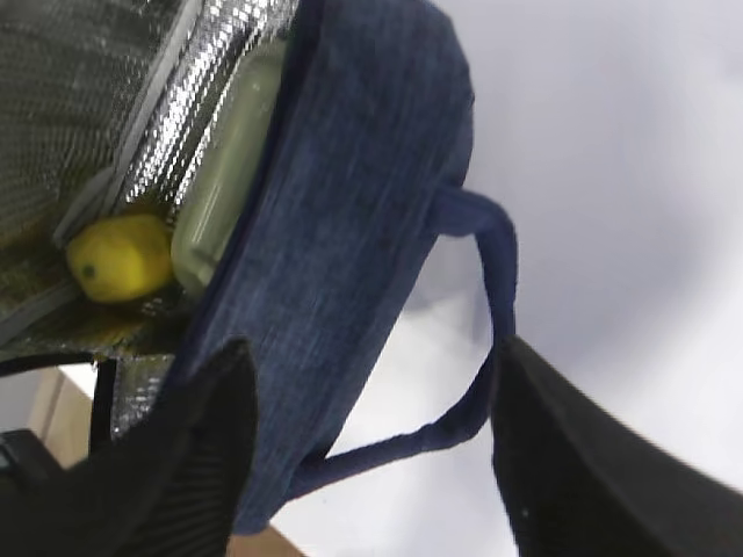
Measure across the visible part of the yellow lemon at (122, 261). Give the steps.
Physical size ≈ 4.4 cm
Endpoints: (111, 217), (132, 299)
Size in the image = √((132 − 111)² + (299 − 217)²) = 85 px
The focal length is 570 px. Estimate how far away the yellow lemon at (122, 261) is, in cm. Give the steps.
Depth = focal length × physical size ÷ size in the image = 570 × 4.4 ÷ 85 = 29.5 cm
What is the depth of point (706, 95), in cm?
24.0
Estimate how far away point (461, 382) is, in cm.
28.9
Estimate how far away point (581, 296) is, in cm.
26.1
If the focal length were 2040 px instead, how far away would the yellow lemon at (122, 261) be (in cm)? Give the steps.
Depth = focal length × physical size ÷ size in the image = 2040 × 4.4 ÷ 85 = 105.6 cm
